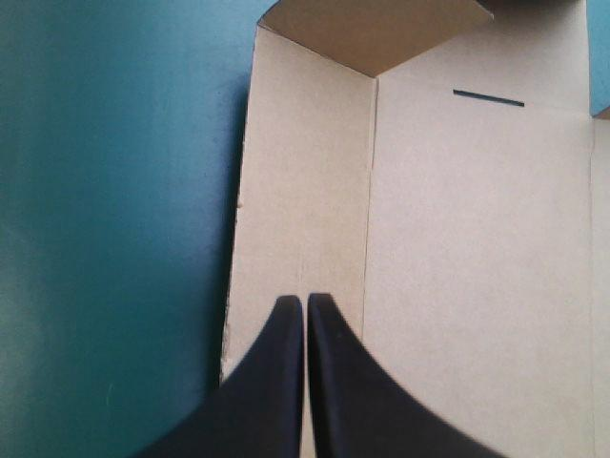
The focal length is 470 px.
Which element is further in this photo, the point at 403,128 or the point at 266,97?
the point at 403,128

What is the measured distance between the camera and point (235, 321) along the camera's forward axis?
0.243 metres

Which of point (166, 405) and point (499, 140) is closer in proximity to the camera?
point (166, 405)

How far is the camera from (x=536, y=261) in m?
0.337

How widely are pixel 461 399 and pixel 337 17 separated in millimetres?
249

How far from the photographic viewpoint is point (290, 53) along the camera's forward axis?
0.913ft

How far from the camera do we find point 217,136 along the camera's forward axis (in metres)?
0.291

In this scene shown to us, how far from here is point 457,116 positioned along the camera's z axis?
13.15 inches

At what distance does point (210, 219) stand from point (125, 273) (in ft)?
0.184

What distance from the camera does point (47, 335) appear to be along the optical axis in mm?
256

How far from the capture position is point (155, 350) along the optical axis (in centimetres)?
26.8

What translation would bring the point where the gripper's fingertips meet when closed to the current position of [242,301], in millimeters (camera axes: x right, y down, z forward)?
(-32, 19, 127)

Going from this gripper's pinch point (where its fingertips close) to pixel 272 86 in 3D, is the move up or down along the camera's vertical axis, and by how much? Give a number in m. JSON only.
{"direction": "up", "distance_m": 0.100}

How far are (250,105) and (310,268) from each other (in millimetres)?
102

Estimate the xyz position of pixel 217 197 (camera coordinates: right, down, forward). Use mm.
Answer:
(-51, -5, 287)

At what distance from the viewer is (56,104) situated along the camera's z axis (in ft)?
0.887

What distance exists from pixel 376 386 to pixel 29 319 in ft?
0.788

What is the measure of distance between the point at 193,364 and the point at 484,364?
19.0cm

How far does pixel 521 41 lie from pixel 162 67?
25.9 centimetres

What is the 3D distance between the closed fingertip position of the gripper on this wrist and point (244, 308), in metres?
0.133

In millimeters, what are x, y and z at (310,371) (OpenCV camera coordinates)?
(2, 36, 104)

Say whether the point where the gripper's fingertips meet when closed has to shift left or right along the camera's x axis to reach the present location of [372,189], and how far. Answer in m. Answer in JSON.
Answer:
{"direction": "right", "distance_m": 0.045}

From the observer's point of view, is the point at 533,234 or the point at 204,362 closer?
the point at 204,362

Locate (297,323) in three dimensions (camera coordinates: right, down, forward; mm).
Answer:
(-1, 25, 99)

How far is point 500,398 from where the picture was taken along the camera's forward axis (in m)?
0.318
